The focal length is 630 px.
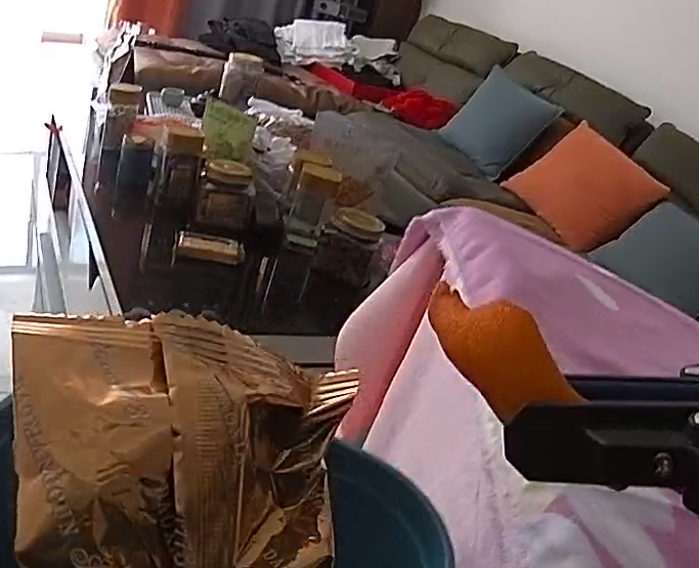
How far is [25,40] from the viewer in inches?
148.65

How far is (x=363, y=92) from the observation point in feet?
8.720

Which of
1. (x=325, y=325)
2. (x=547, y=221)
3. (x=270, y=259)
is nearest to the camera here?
(x=325, y=325)

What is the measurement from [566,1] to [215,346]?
10.001 ft

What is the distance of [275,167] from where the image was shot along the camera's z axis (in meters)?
1.096

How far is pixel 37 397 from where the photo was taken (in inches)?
4.32

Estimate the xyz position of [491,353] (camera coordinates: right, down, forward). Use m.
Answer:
(0.040, 0.017, 0.171)

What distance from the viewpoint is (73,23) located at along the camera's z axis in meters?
3.908

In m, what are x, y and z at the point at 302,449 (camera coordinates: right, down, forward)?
(-0.009, 0.032, 0.121)

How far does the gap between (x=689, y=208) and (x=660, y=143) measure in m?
0.303

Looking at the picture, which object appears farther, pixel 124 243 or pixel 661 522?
pixel 124 243

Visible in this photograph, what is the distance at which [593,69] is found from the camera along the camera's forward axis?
8.198 ft

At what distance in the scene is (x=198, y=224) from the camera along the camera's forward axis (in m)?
1.032

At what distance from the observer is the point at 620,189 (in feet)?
6.274

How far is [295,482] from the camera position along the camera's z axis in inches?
4.66

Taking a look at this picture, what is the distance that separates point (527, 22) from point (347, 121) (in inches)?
84.11

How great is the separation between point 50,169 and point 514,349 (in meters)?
2.109

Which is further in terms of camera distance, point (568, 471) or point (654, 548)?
point (654, 548)

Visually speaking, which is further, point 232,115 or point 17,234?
point 17,234

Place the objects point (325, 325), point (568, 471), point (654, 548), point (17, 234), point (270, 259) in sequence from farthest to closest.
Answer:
point (17, 234) → point (270, 259) → point (325, 325) → point (654, 548) → point (568, 471)

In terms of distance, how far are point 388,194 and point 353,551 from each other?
194.8 cm

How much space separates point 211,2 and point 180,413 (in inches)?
147.48

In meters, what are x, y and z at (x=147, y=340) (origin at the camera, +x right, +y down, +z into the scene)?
(-0.040, 0.011, 0.120)
